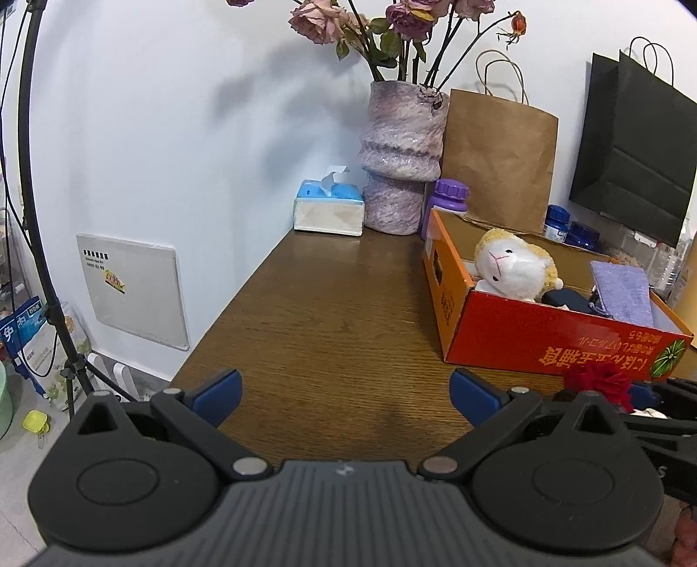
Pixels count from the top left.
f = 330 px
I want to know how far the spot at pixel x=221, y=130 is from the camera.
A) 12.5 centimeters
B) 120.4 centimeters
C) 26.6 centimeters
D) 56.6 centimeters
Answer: D
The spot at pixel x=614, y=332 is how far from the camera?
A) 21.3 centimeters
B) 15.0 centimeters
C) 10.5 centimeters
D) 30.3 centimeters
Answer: A
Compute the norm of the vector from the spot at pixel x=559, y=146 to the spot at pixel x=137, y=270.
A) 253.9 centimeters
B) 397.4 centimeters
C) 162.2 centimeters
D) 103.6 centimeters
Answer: D
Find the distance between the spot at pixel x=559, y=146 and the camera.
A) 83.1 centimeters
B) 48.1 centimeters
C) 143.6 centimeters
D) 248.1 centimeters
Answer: B
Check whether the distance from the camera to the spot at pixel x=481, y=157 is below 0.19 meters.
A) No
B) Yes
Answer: A
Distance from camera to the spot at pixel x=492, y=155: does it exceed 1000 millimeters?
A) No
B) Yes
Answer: A
